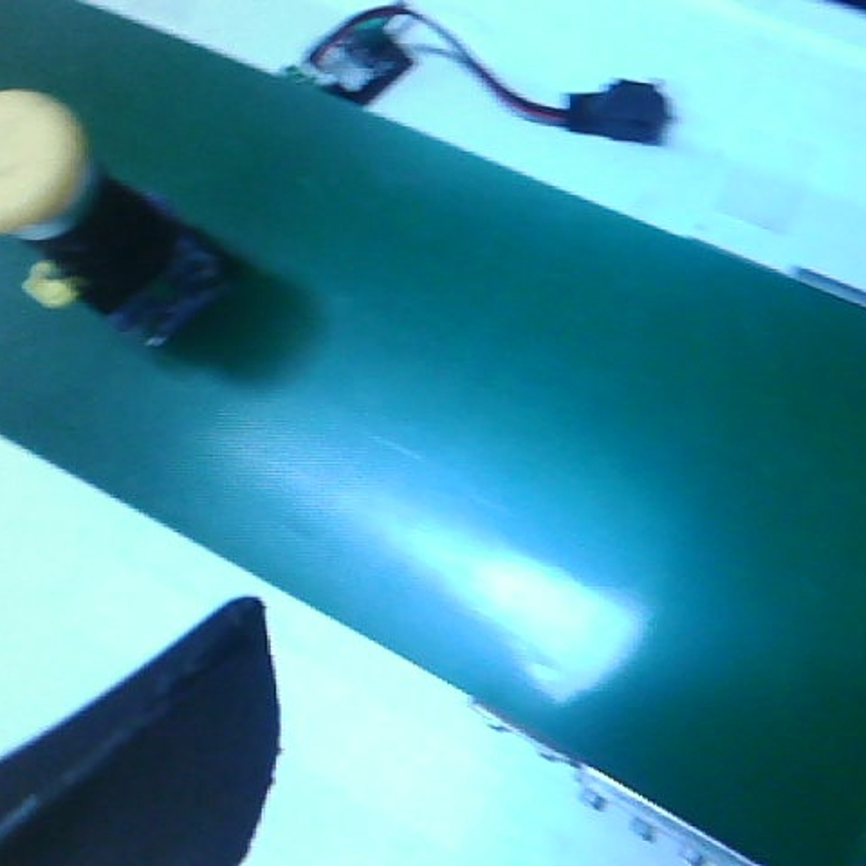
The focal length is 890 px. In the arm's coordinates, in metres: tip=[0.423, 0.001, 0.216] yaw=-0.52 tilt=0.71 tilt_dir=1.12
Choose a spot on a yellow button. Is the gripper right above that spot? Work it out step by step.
Yellow button: pixel (38, 136)
Spot straight below the gripper: (615, 696)
Offset right in the picture ≈ -0.129 m
Offset up in the picture ≈ 0.127 m
Picture right, in the arm's axes = (cos(yaw), sin(yaw)) = (cos(-0.52), sin(-0.52)) = (0.868, -0.497)
Picture up, in the arm's axes = (-sin(yaw), cos(yaw)) = (0.497, 0.868)
Move = offset right × picture right + offset up × picture up = -0.129 × (0.868, -0.497) + 0.127 × (0.497, 0.868) = (-0.049, 0.174) m
New position = tip + move = (0.423, 0.001) + (-0.049, 0.174) = (0.374, 0.175) m
Length of the move = √((-0.049)² + 0.174²) = 0.181 m
Lined up (within 0.02 m)? 0.181 ≥ 0.02, so no
